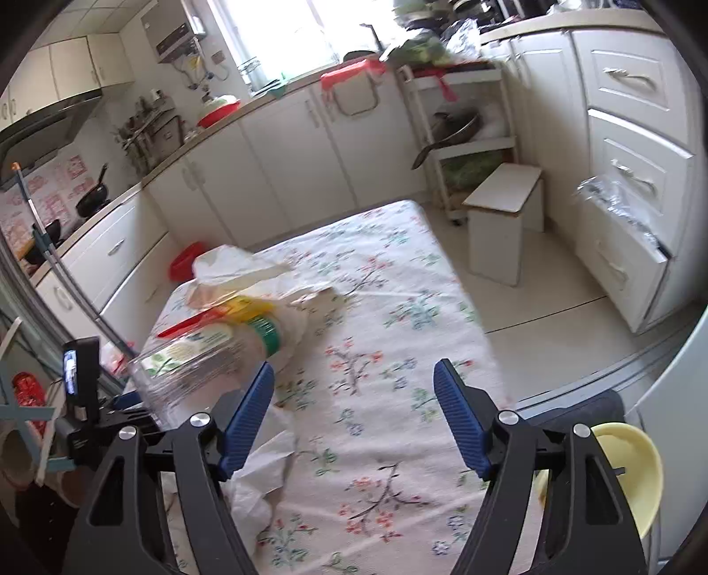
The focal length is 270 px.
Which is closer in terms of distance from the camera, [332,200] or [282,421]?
[282,421]

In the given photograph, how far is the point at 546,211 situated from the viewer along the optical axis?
785mm

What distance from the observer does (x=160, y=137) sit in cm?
126.1

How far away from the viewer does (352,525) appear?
124mm

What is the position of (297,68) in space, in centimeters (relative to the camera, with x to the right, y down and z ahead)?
(-35.1, -140.5, 120.7)

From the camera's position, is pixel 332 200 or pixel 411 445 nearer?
pixel 411 445

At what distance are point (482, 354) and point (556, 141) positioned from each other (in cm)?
81.6

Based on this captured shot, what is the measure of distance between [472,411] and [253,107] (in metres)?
1.33

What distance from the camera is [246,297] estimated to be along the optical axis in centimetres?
22.3

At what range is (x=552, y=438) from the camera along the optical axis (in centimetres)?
6.5

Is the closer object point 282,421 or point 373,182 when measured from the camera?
point 282,421

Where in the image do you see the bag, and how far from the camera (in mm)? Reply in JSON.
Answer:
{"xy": [234, 268], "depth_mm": 196}

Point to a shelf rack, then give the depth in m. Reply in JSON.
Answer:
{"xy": [479, 147], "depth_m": 0.821}

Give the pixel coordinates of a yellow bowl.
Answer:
[629,469]

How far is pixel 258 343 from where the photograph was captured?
0.714ft

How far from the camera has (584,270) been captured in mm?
650

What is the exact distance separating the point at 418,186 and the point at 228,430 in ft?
4.28

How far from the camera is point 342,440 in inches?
6.87

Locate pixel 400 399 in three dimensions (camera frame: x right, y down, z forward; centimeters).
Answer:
(3.3, 7.4, 18.4)

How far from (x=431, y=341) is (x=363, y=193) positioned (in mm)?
1160

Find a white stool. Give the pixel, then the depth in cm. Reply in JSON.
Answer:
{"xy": [505, 221], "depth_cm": 62.8}
